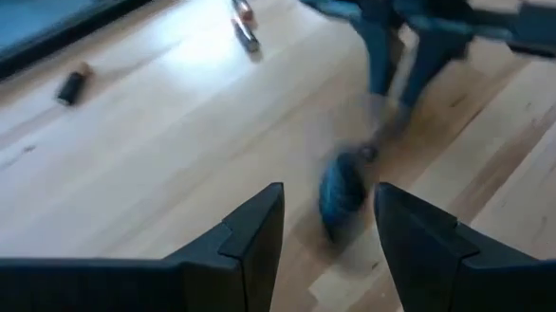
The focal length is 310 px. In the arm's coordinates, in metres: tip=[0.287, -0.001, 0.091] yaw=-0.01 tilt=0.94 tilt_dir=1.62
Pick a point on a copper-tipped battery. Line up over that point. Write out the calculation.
Copper-tipped battery: at (248, 38)
Spot straight below the gripper: (334, 263)
Error right in the image ≈ -0.073 m
Error up in the image ≈ 0.208 m
Image right, in the arm's axes = (cos(yaw), sin(yaw)) = (cos(-0.01), sin(-0.01)) = (1.000, -0.010)
Image up, in the arm's axes = (-sin(yaw), cos(yaw)) = (0.010, 1.000)
Move = error right × image right + error up × image up = -0.073 × (1.000, -0.010) + 0.208 × (0.010, 1.000) = (-0.071, 0.209) m
New position = tip + move = (0.287, -0.001) + (-0.071, 0.209) = (0.216, 0.208) m
Length of the move = √((-0.071)² + 0.209²) = 0.221 m
Lined up before moving (within 0.02 m)? 0.221 ≥ 0.02, so no
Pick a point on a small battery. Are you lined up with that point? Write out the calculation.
Small battery: at (68, 94)
Spot straight below the gripper: (334, 263)
Error right in the image ≈ -0.243 m
Error up in the image ≈ 0.154 m
Image right, in the arm's axes = (cos(yaw), sin(yaw)) = (cos(-0.01), sin(-0.01)) = (1.000, -0.010)
Image up, in the arm's axes = (-sin(yaw), cos(yaw)) = (0.010, 1.000)
Move = error right × image right + error up × image up = -0.243 × (1.000, -0.010) + 0.154 × (0.010, 1.000) = (-0.241, 0.156) m
New position = tip + move = (0.287, -0.001) + (-0.241, 0.156) = (0.046, 0.155) m
Length of the move = √((-0.241)² + 0.156²) = 0.287 m
Lined up (within 0.02 m)? 0.287 ≥ 0.02, so no
